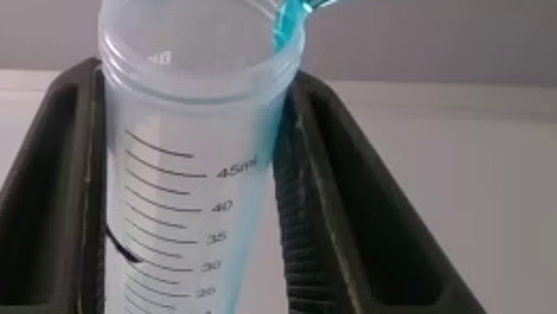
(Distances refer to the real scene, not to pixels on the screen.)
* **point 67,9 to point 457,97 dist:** 596 millimeters.
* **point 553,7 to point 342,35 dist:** 282 millimeters.
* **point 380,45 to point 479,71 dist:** 142 millimeters.
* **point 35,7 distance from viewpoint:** 1059 millimeters.
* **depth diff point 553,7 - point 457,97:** 182 millimeters.
